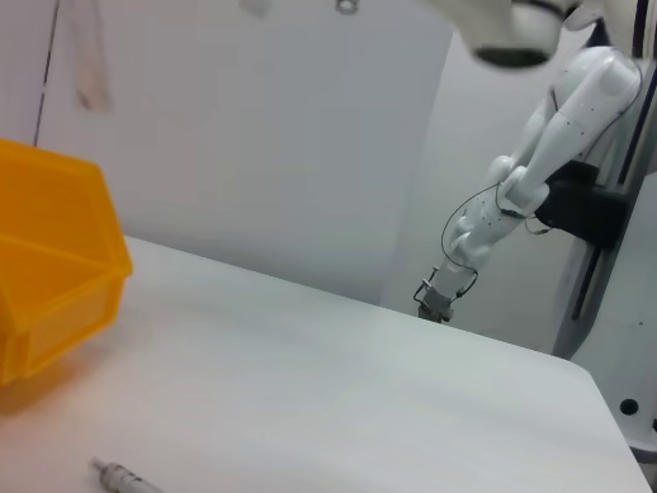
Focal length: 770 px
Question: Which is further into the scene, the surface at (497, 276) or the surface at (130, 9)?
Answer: The surface at (497, 276).

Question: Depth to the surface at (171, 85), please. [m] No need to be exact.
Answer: 0.79 meters.

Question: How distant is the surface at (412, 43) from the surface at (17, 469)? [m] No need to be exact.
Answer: 0.56 meters.

